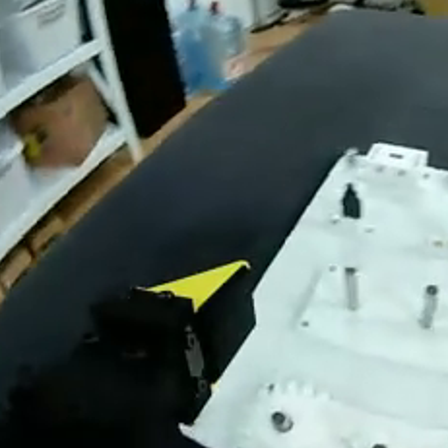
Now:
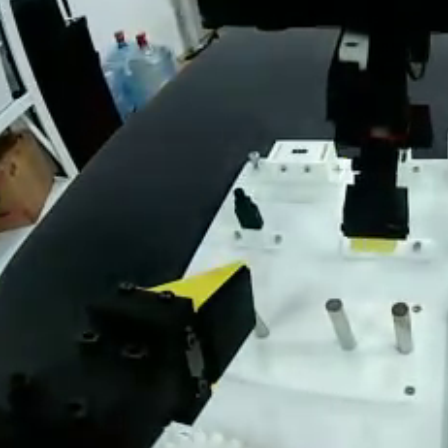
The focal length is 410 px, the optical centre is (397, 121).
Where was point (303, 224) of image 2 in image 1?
[394, 219]
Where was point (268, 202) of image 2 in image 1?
[366, 197]
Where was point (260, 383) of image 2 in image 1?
[349, 349]
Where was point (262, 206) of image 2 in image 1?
[363, 200]
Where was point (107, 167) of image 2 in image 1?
[199, 135]
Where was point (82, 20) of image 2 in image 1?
out of view
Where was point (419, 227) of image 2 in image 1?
out of view
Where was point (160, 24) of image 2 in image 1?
out of view
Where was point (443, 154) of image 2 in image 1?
out of view
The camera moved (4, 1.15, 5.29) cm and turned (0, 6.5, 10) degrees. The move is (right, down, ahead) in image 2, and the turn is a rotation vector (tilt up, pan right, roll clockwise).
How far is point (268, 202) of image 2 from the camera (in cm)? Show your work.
Match in image 1: (366, 197)
Lens distortion: too large to triangulate
Depth by eye ≈ 30.1 cm
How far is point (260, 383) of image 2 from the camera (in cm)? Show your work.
Match in image 1: (349, 349)
Lens distortion: too large to triangulate
Depth by eye ≈ 17.1 cm
